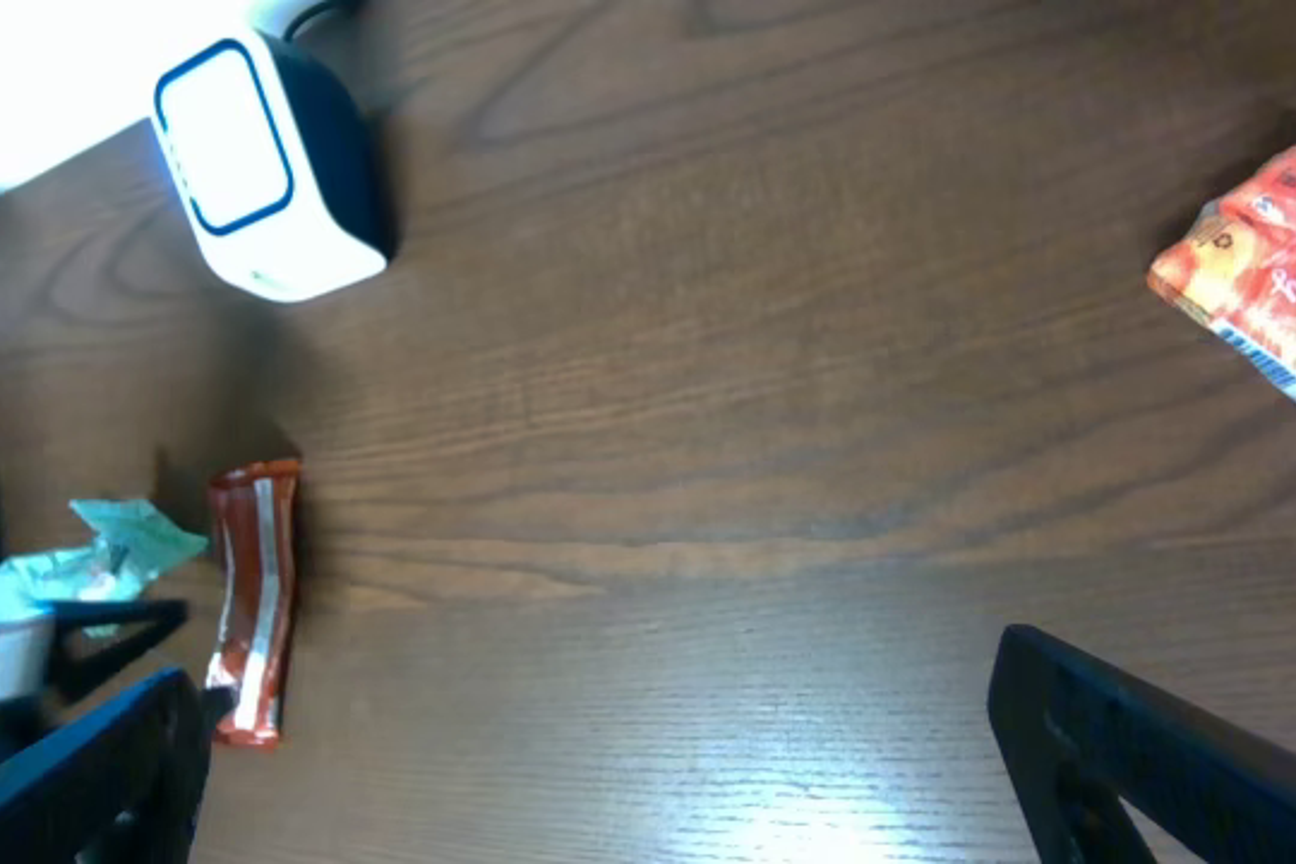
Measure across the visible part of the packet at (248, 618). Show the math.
Actual span ≈ 16.8 cm
Edge pixels: (244, 744), (254, 464)
Span in the image = sqrt((254 - 244)^2 + (744 - 464)^2) = 280 px
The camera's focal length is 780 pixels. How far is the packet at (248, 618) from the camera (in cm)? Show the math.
Depth = focal length * actual span / span in the image = 780 * 16.8 / 280 = 46.8 cm
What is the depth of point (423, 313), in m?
0.424
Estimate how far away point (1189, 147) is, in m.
0.273
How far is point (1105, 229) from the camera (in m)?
0.284
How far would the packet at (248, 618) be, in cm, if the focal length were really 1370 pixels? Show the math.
Depth = focal length * actual span / span in the image = 1370 * 16.8 / 280 = 82.2 cm
